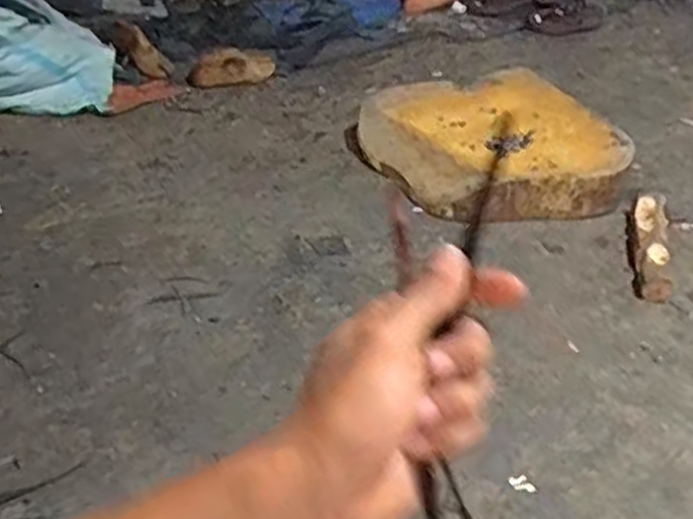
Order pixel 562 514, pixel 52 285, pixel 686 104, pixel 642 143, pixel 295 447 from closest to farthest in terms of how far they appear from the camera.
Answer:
pixel 295 447 < pixel 562 514 < pixel 52 285 < pixel 642 143 < pixel 686 104

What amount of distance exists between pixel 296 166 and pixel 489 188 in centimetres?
36.3

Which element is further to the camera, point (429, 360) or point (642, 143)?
point (642, 143)

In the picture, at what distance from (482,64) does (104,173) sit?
106.7 centimetres

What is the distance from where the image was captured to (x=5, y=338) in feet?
3.375

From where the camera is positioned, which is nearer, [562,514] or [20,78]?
[562,514]

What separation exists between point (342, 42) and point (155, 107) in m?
0.586

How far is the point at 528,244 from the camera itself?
1.356m

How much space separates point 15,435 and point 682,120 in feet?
4.890

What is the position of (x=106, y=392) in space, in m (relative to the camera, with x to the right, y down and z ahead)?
(-0.302, 0.167, 0.993)

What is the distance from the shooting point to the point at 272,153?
1.525m

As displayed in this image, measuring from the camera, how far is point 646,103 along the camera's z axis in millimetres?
1815

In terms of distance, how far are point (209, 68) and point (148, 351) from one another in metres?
0.864

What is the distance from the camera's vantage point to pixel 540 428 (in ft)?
3.285

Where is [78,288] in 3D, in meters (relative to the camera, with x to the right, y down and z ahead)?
(-0.385, 0.042, 1.128)

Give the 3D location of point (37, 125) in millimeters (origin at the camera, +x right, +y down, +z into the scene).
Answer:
(-596, -258, 1508)

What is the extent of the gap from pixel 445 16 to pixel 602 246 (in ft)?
3.454

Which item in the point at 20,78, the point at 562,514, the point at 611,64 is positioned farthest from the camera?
the point at 611,64

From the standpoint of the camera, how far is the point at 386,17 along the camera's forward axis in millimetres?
2118

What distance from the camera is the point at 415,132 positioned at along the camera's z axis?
1473mm

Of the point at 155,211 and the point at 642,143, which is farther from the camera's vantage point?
the point at 642,143

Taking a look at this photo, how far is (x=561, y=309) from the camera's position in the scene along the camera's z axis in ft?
3.961

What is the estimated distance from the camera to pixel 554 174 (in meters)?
1.399
